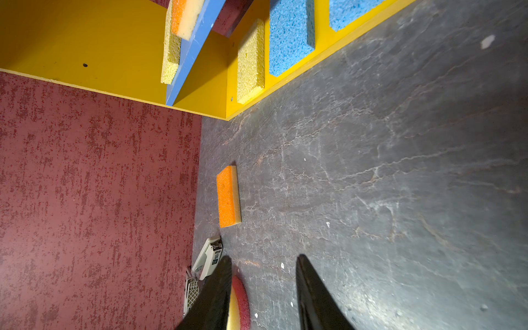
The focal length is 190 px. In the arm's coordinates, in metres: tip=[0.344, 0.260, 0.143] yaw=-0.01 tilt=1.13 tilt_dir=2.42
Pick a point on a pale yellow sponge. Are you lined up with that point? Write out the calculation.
Pale yellow sponge: pixel (173, 41)
Where the gripper would land if it went straight down: (386, 238)
Offset right in the picture ≈ -0.180 m
Offset up in the picture ≈ 0.236 m
Picture right, in the arm's axes = (cos(yaw), sin(yaw)) = (cos(-0.01), sin(-0.01)) = (1.000, -0.010)
Picture up, in the arm's axes = (-sin(yaw), cos(yaw)) = (0.010, 1.000)
Move = offset right * picture right + offset up * picture up = -0.180 * (1.000, -0.010) + 0.236 * (0.010, 1.000) = (-0.178, 0.238) m
New position = tip + move = (0.344, 0.260) + (-0.178, 0.238) = (0.166, 0.498) m
Length of the move = sqrt((-0.178)^2 + 0.238^2) = 0.297 m
Lined up (within 0.02 m)? 0.297 >= 0.02, so no
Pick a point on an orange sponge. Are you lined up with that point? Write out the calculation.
Orange sponge: pixel (226, 179)
Where the gripper would land if it went straight down: (386, 238)
Offset right in the picture ≈ -0.299 m
Offset up in the picture ≈ 0.066 m
Picture right, in the arm's axes = (cos(yaw), sin(yaw)) = (cos(-0.01), sin(-0.01)) = (1.000, -0.010)
Picture up, in the arm's axes = (-sin(yaw), cos(yaw)) = (0.010, 1.000)
Move = offset right * picture right + offset up * picture up = -0.299 * (1.000, -0.010) + 0.066 * (0.010, 1.000) = (-0.298, 0.069) m
New position = tip + move = (0.344, 0.260) + (-0.298, 0.069) = (0.046, 0.329) m
Length of the move = sqrt((-0.298)^2 + 0.069^2) = 0.306 m
Lined up (within 0.02 m)? 0.306 >= 0.02, so no
